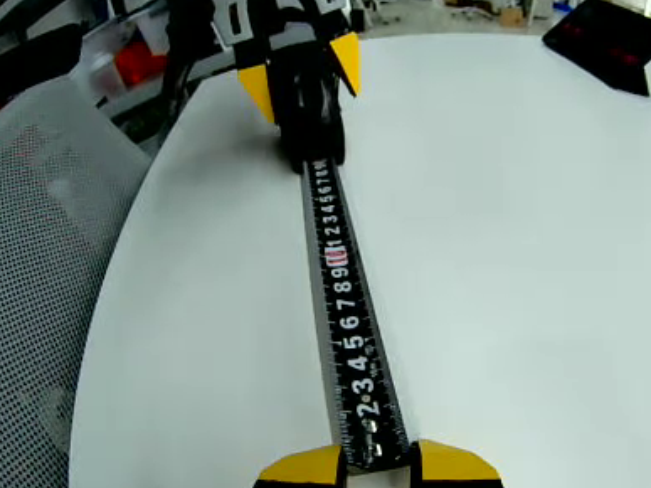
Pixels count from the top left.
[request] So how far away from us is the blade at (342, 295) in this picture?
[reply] 16 cm
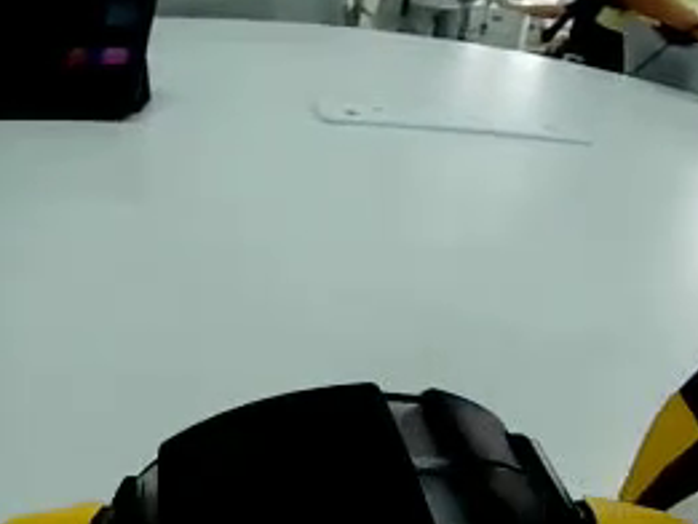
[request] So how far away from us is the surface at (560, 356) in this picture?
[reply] 24 cm
